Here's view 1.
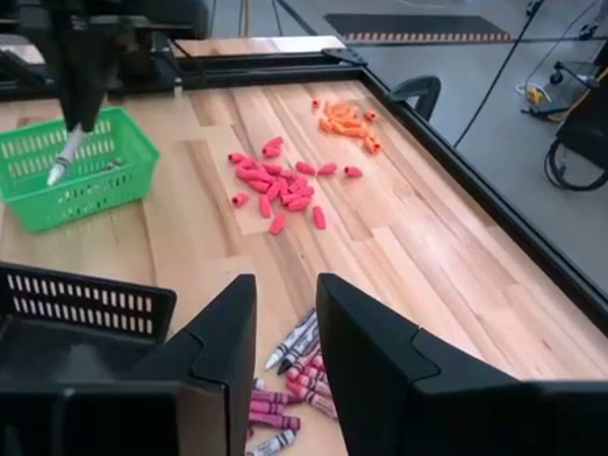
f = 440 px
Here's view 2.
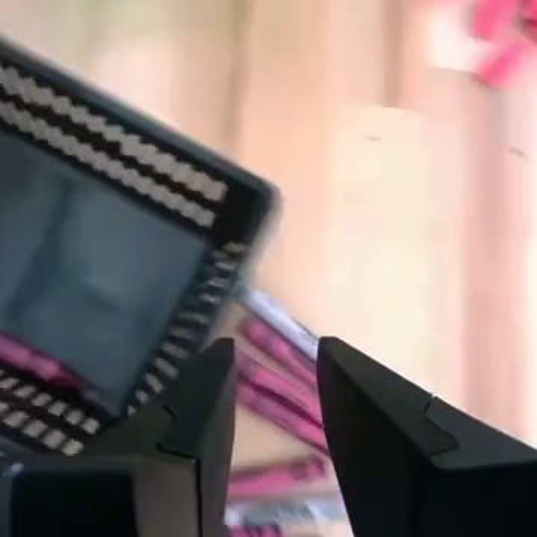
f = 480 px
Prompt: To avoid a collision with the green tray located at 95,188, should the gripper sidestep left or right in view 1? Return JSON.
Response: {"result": "right"}

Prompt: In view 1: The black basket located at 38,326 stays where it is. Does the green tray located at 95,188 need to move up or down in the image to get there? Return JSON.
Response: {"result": "down"}

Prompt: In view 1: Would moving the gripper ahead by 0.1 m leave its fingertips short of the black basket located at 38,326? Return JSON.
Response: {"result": true}

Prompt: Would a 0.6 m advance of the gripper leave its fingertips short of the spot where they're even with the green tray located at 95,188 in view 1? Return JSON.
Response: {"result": false}

